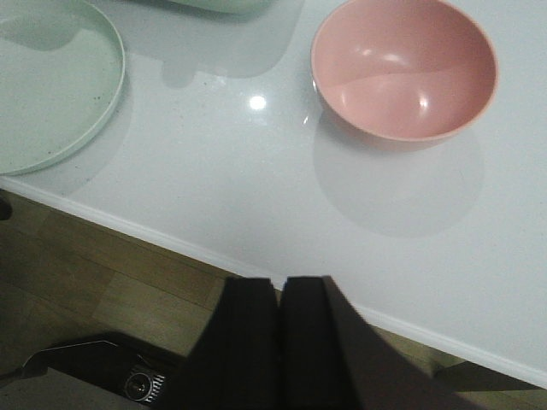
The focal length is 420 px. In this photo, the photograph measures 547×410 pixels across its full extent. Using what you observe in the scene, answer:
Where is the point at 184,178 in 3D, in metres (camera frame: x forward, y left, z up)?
(0.341, 0.070, 0.013)

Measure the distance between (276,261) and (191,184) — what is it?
9.4 cm

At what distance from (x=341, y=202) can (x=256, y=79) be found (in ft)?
0.45

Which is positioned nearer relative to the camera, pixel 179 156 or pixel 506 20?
pixel 179 156

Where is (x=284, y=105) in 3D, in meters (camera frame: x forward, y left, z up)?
(0.367, -0.011, 0.078)

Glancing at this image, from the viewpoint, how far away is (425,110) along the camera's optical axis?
1.137 ft

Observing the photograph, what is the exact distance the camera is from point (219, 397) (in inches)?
2.71

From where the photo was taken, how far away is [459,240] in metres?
0.32

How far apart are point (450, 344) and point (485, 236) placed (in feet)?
0.28

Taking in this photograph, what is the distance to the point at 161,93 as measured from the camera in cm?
37.1

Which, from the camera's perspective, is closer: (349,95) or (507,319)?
(507,319)

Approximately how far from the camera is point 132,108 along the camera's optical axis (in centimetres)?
36.5

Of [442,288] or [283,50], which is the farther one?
[283,50]

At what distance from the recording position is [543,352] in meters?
0.29

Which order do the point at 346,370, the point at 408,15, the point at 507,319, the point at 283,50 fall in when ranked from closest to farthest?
the point at 346,370
the point at 507,319
the point at 408,15
the point at 283,50

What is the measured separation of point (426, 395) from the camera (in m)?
0.07

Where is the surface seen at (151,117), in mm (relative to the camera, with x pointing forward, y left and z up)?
(362, 102, 67)

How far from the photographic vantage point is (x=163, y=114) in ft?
1.19

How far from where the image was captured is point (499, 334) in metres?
0.29

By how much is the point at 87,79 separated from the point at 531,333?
399 mm

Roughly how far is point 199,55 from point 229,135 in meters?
0.09

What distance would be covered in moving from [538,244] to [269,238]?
0.20 meters

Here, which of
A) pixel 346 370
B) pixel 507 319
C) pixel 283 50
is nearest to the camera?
pixel 346 370
